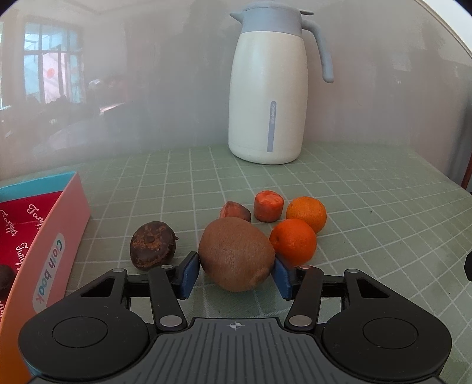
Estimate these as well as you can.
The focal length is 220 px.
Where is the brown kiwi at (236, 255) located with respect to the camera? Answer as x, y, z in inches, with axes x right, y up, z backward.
(0.0, -1.1, -4.9)
